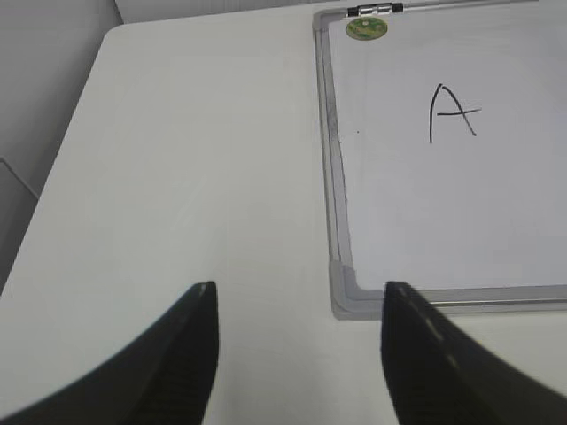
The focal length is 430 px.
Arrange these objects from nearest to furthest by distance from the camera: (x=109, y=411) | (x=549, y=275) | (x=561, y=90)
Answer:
(x=109, y=411) < (x=549, y=275) < (x=561, y=90)

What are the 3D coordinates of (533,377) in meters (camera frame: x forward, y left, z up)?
(0.329, -0.187, -0.134)

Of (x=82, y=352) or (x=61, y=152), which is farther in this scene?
(x=61, y=152)

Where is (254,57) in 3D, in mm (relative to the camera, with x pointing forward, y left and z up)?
(614, 41, 198)

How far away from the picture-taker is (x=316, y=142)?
1.641ft

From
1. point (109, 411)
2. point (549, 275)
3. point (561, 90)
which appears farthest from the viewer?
point (561, 90)

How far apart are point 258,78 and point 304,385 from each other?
39.4cm

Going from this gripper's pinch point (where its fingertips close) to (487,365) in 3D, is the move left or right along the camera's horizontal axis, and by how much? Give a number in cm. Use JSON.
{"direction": "right", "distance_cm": 3.4}

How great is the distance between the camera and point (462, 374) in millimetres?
75

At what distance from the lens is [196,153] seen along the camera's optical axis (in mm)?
509

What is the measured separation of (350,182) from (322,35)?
267 millimetres

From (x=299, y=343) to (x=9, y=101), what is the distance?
1.476ft

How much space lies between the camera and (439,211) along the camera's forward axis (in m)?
0.42

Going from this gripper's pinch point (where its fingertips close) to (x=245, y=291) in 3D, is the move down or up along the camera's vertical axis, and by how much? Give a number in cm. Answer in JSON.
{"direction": "down", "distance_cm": 4.9}

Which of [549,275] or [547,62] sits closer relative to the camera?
[549,275]

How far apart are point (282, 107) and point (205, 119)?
9.6cm

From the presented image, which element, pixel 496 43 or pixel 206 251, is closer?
pixel 206 251

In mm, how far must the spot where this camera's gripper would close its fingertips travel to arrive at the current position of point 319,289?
275

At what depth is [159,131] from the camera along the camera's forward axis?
0.54 metres

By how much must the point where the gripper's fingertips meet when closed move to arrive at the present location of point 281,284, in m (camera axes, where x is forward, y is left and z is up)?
(0.276, 0.005, -0.043)

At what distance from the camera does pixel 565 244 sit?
1.265 feet

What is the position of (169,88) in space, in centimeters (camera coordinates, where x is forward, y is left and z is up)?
(58.8, 15.3, 14.7)

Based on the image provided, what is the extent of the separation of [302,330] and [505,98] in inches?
13.77

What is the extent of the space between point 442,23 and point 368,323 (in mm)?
437

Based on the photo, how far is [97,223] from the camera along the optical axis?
0.46 metres

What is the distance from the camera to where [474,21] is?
0.59 metres

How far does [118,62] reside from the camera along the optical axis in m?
0.64
